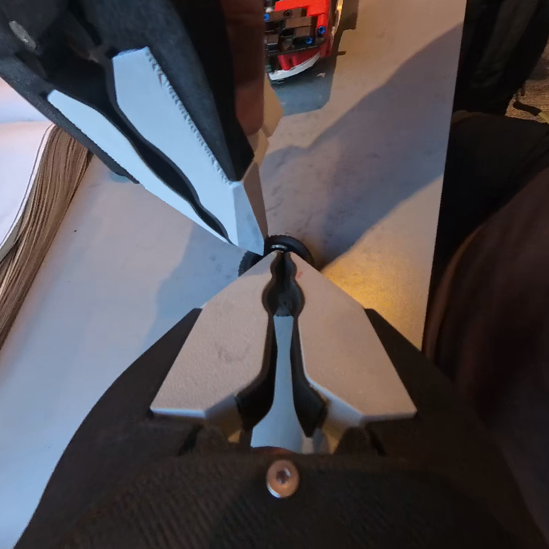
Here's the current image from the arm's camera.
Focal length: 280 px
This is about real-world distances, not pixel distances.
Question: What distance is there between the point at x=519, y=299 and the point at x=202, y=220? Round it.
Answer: distance from the point at x=519, y=299 to the point at x=202, y=220 is roughly 17 centimetres

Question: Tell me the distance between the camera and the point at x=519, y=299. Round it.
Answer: The camera is separated from the point at x=519, y=299 by 14 centimetres.

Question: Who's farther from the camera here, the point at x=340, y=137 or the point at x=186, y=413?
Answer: Comparing the point at x=340, y=137 with the point at x=186, y=413, the object at greater depth is the point at x=340, y=137.

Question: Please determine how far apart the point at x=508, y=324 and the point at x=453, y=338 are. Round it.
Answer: Measured point to point, the point at x=508, y=324 and the point at x=453, y=338 are 3 centimetres apart.

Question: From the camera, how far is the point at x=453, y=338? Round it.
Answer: In this image, the depth of the point at x=453, y=338 is roughly 17 centimetres.

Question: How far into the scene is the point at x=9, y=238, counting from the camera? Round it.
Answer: Relative to the camera, the point at x=9, y=238 sits at a depth of 21 centimetres.

